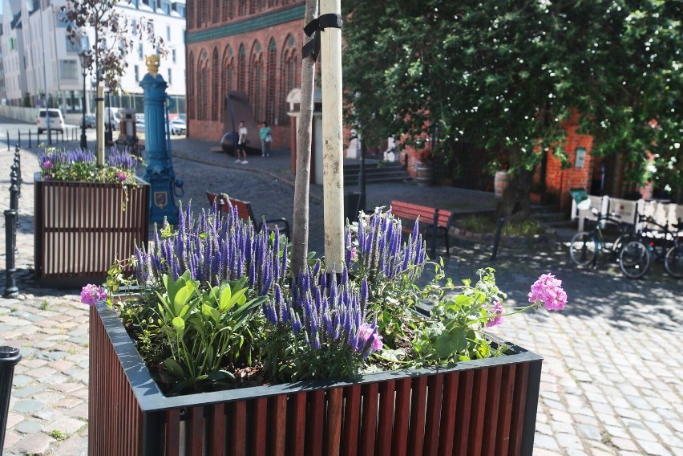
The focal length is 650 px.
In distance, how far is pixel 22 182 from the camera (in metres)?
16.9

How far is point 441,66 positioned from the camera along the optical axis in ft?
36.6

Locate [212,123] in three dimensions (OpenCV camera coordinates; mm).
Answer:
(-7903, -6426, 40188)

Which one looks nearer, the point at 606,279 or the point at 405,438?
the point at 405,438

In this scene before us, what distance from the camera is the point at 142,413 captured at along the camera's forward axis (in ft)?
7.00

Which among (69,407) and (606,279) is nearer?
(69,407)

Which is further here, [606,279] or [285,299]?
[606,279]

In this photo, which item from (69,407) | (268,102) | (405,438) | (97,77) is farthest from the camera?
(268,102)

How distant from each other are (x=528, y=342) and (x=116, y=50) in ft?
49.5

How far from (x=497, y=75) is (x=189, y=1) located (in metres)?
35.9

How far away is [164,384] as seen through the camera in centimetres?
251

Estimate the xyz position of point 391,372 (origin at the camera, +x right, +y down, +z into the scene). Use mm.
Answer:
(187, 538, 2447)

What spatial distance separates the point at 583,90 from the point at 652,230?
107 inches

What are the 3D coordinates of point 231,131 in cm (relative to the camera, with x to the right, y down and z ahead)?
(-535, -469, 3173)

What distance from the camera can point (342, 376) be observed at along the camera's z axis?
2.38m

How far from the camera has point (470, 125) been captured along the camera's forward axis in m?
12.0

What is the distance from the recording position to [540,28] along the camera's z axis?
447 inches

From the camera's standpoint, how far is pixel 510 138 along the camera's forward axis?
472 inches

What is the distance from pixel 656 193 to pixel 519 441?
631 inches

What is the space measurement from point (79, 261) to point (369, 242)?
520cm

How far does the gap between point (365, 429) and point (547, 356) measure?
13.8ft

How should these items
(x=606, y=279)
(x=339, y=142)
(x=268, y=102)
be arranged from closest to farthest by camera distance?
(x=339, y=142), (x=606, y=279), (x=268, y=102)

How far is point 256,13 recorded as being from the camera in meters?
35.1
